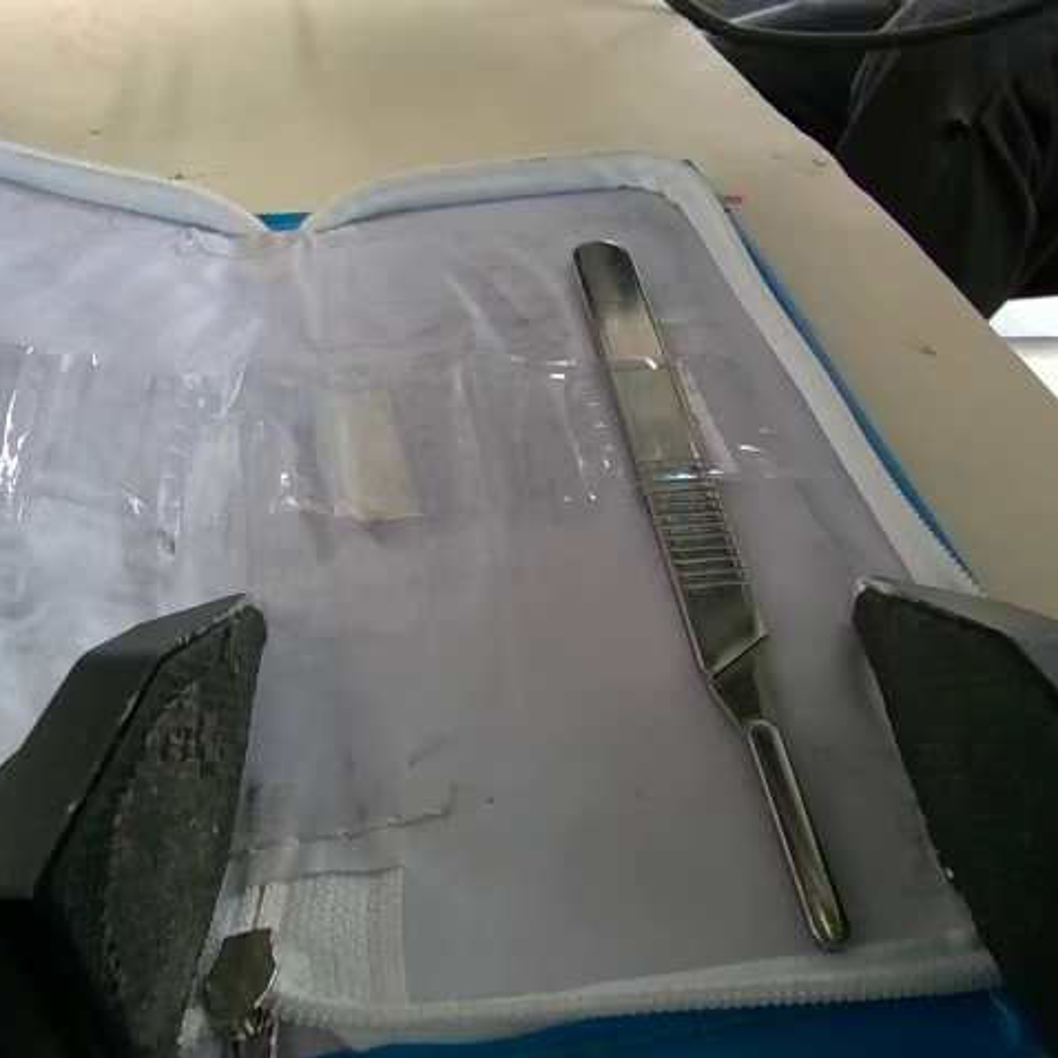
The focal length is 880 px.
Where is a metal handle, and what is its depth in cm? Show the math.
Pixel: (822, 906)
Edge pixels: (755, 720), (836, 945)
Size in the image = sqrt((836 - 755)**2 + (945 - 720)**2) = 239 px
Real size ~ 2.3 cm
Distance from the camera = focal length * real size / size in the image = 880 * 2.3 / 239 = 8.5 cm
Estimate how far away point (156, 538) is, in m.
0.113
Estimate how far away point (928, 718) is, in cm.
8.2
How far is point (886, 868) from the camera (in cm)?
8.4
